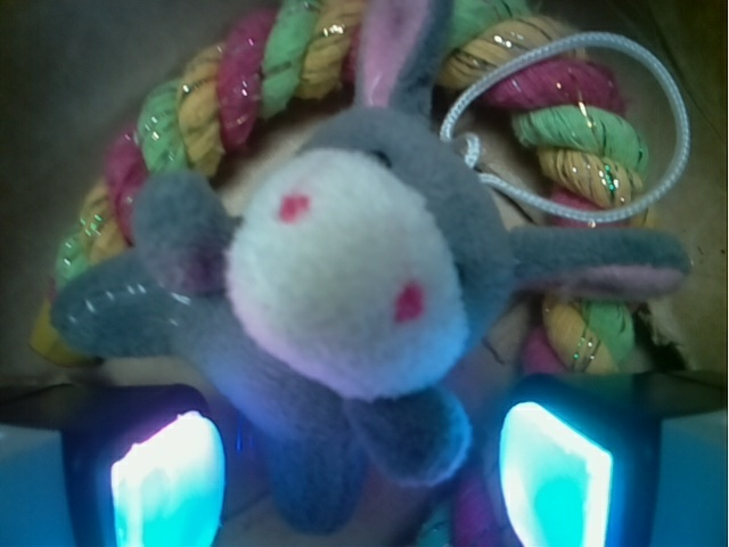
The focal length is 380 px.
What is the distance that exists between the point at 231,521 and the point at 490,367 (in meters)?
0.06

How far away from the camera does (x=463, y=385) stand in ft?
0.25

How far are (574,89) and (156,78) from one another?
79 mm

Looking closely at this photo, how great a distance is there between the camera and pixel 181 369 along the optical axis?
0.08 m

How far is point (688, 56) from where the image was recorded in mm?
76

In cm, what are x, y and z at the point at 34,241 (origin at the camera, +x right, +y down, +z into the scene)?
(-6.6, -0.8, 7.5)

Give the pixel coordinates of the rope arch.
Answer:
(570, 125)

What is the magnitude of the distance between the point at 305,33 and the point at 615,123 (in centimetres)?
5.7

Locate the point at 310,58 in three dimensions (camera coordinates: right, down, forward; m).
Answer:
(-0.007, -0.041, 0.068)

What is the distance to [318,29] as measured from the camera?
6.8 centimetres

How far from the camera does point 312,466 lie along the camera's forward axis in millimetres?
57

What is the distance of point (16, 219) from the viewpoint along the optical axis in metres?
0.07

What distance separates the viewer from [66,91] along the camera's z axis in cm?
6.8

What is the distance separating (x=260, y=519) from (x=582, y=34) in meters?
0.13

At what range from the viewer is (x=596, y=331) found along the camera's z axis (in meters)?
0.07
